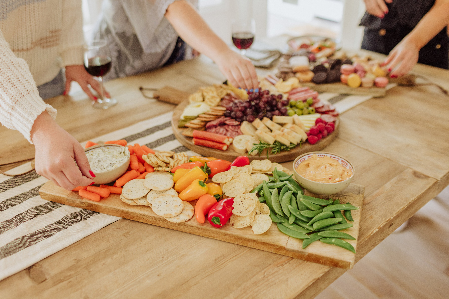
Operator: how wide the orange hummus bowl is? Report lengths in centimeters. A rough figure will do.
Robot: ~12 cm
Operator: What's the biggest dimension of the bunch of grapes? Report lengths in centimeters. A rough figure will do.
Robot: ~18 cm
Operator: gripper aperture needed for the second wine glass of red wine @ 99,69? Report lengths in centimeters. A rough figure will do.
Robot: ~7 cm
Operator: Estimate the true distance between the pile of snap peas @ 305,212 and the bunch of grapes @ 257,106. Report lengths in centimeters. A rough figure will do.
Robot: ~44 cm
Operator: The orange hummus bowl is how far from the camera? Report lengths in centimeters. A rough figure will do.
Robot: ~94 cm
Operator: How long is the snap pea @ 336,235, as best you can tell? Report lengths in centimeters. A rough figure will do.
Robot: ~7 cm
Operator: How big is the second wine glass of red wine @ 99,69 along its longest side? Report lengths in centimeters. A rough figure will do.
Robot: ~20 cm
